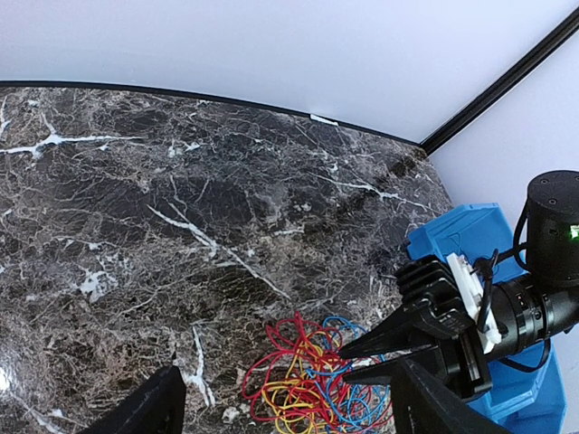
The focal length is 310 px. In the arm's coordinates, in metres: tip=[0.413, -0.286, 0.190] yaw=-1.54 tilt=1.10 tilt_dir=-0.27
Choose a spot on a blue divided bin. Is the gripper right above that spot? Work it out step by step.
Blue divided bin: pixel (513, 410)
Spot straight below the gripper: (179, 390)
Gap right in the image ≈ 0.421 m
Gap up in the image ≈ -0.068 m
Image right, in the arm's axes = (cos(yaw), sin(yaw)) = (cos(-1.54), sin(-1.54)) = (0.031, -1.000)
Image up, in the arm's axes = (-sin(yaw), cos(yaw)) = (1.000, 0.031)
Move = gap right × image right + gap up × image up = 0.421 × (0.031, -1.000) + (-0.068) × (1.000, 0.031) = (-0.055, -0.423) m
New position = tip + move = (0.413, -0.286) + (-0.055, -0.423) = (0.358, -0.709) m
Length of the move = √((-0.055)² + (-0.423)²) = 0.427 m
Lined up (within 0.02 m)? 0.427 ≥ 0.02, so no
